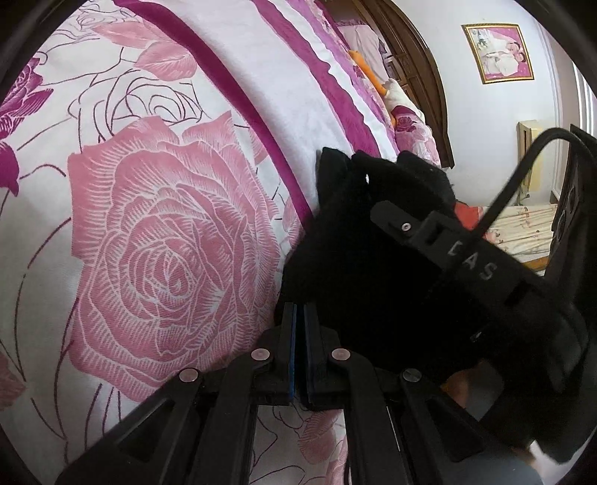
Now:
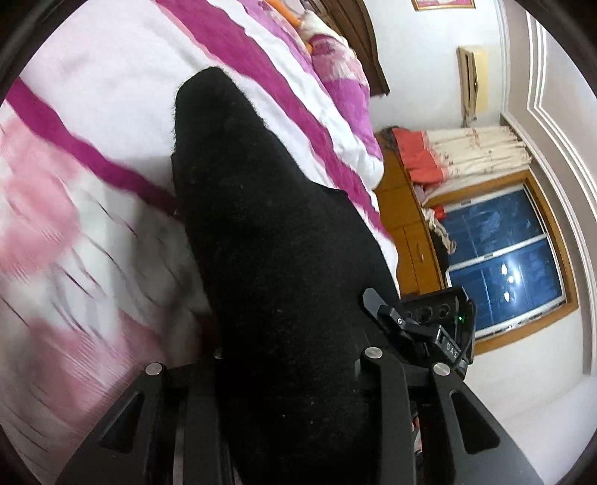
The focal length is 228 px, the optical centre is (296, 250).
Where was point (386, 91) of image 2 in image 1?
[451, 165]
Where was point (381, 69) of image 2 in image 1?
[449, 143]
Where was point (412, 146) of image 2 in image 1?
[468, 221]
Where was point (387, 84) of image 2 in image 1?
[453, 157]
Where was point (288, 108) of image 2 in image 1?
hidden
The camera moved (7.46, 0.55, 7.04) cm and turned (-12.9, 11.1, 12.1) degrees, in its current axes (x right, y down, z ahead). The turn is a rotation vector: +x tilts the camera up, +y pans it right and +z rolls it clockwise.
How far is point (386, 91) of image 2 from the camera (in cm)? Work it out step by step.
Match in image 1: (451, 165)
Lens distortion: too large to triangulate
Depth by eye ~ 170.2 cm
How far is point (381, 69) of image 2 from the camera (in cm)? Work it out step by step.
Match in image 1: (449, 143)
Lens distortion: too large to triangulate
Depth by eye ~ 148.0 cm
